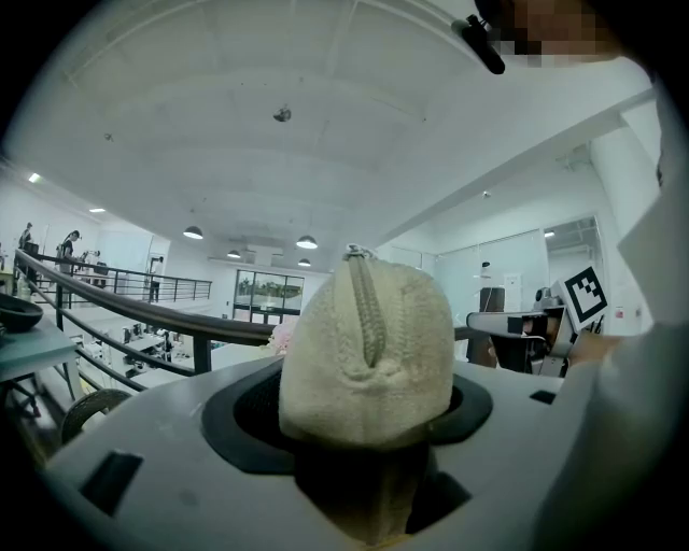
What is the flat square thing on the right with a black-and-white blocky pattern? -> A fiducial marker
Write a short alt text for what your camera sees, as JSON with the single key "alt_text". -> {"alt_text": "Fisheye view of a pale fabric item on a light tabletop, with a curved dark railing and a bright white open-plan interior behind it."}
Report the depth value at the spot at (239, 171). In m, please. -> 2.57 m
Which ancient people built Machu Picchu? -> The Inca
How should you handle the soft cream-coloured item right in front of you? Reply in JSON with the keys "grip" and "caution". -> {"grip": "Close gently around its sides, as the fabric will give under pressure", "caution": "Avoid snagging the fastening on the front, and don't squeeze hard in case there is something inside"}
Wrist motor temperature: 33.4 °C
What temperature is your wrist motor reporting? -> 33.4 °C
